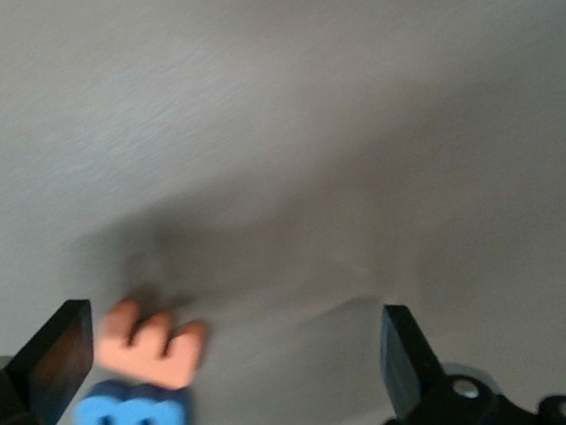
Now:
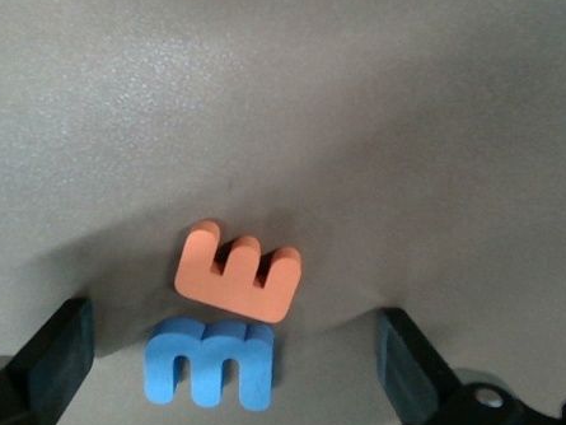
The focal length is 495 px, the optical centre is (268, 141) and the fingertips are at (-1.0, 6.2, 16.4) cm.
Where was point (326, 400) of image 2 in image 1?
out of view
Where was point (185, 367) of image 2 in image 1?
out of view
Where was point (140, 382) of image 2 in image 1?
out of view
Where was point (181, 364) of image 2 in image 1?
[108, 423]
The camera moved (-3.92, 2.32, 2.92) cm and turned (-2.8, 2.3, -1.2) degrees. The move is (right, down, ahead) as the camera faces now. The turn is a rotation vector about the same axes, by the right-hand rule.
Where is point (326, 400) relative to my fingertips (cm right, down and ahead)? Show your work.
In image 1: out of view, so can't triangulate
Estimated depth: about 14.7 cm
Right of the camera = (x - centre x) * depth / focal length = (326 - 268) * 14.7 / 495 = 1.7 cm
Down from the camera = (y - centre y) * depth / focal length = (400 - 141) * 14.7 / 495 = 7.7 cm
From the fingertips = (right, down, depth) - fingertips = (1.7, 7.7, 14.7) - (-1.0, 6.2, 16.4) = (2.7, 1.5, -1.7) cm
Between the fingers? maybe
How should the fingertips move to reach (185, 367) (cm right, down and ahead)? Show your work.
In image 1: out of view, so can't triangulate
Estimated depth: about 14.8 cm
Right of the camera = (x - centre x) * depth / focal length = (185 - 268) * 14.8 / 495 = -2.5 cm
Down from the camera = (y - centre y) * depth / focal length = (367 - 141) * 14.8 / 495 = 6.8 cm
From the fingertips = (right, down, depth) - fingertips = (-2.5, 6.8, 14.8) - (-1.0, 6.2, 16.4) = (-1.5, 0.6, -1.6) cm
Between the fingers? yes
